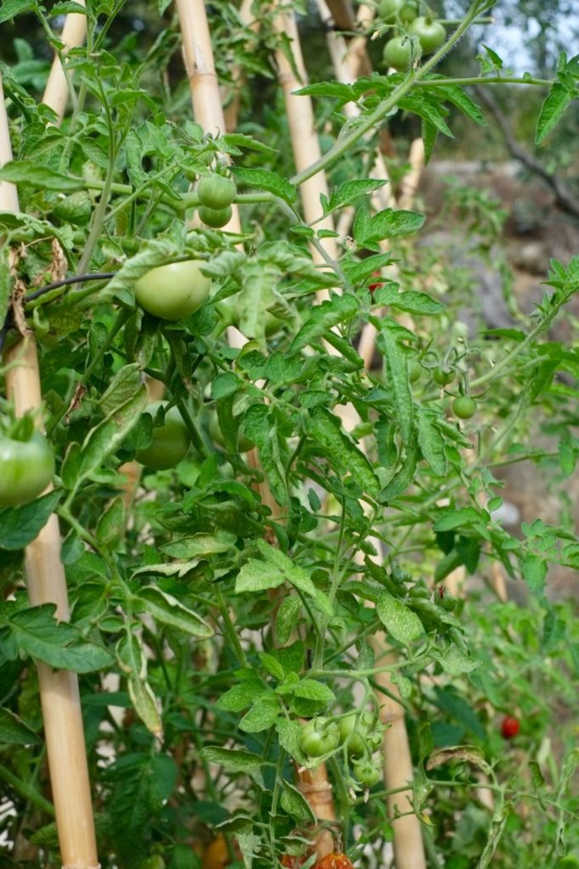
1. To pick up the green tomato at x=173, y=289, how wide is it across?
6.0 centimeters.
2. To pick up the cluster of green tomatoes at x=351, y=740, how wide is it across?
7.2 centimeters.
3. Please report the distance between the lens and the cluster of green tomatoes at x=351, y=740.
127.5 centimeters.
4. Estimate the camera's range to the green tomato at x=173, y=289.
117.8 centimeters.
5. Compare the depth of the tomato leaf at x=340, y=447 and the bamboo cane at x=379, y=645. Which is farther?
The bamboo cane.
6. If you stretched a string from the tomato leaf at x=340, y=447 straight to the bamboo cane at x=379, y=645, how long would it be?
56.0 centimeters.
